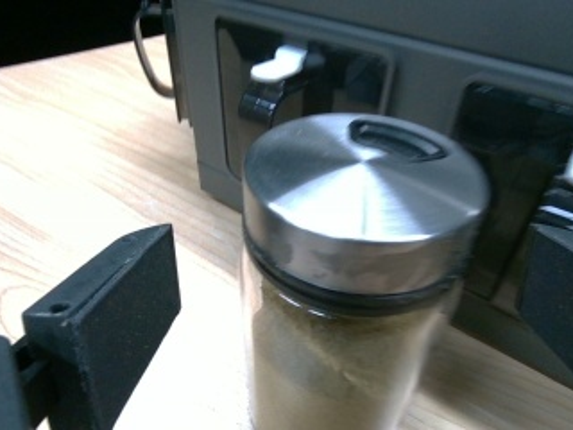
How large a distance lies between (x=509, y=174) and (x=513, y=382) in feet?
0.315

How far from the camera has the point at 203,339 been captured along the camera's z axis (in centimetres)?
18.1

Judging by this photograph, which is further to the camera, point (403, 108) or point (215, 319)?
point (215, 319)

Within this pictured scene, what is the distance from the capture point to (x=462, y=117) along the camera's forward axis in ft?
0.440

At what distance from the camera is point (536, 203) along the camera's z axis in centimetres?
13.2

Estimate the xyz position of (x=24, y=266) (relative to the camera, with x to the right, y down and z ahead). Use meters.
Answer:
(-0.139, 0.027, 0.216)

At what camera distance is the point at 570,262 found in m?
0.074

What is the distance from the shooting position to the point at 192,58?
21.3cm

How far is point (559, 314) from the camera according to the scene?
0.253 ft

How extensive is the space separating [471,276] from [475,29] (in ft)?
0.326

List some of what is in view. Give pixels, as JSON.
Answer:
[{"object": "shiny lid", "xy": [364, 203]}]

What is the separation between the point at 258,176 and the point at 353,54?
92 mm

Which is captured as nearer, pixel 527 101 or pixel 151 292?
pixel 151 292

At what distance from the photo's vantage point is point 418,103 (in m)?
0.142

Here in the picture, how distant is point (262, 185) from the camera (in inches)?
3.11

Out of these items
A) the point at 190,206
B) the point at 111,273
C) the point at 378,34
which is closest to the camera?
the point at 111,273

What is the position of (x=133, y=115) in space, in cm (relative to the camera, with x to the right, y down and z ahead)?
(-14.3, -9.4, 37.7)

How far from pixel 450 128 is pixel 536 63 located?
0.033 m
